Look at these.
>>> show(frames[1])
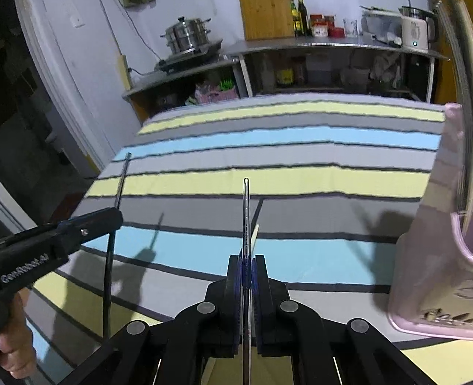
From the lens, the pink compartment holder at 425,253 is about 9.8 cm away.
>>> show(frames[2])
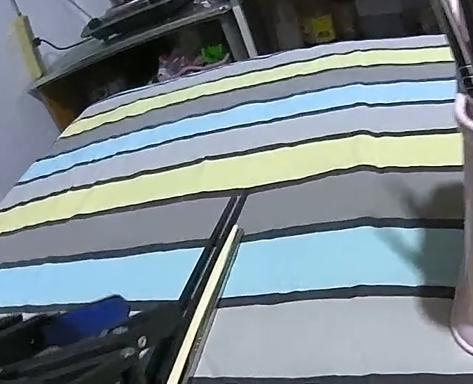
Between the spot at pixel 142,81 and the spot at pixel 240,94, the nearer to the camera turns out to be the spot at pixel 240,94.
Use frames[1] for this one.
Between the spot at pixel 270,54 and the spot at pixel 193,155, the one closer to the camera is the spot at pixel 193,155.
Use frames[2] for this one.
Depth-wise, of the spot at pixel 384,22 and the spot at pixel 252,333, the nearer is the spot at pixel 252,333.
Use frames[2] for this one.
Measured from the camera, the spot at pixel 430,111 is 33.0 cm away.
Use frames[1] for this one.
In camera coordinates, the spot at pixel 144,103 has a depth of 132.1 cm.
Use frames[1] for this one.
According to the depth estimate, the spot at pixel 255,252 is 20.9 cm from the camera.
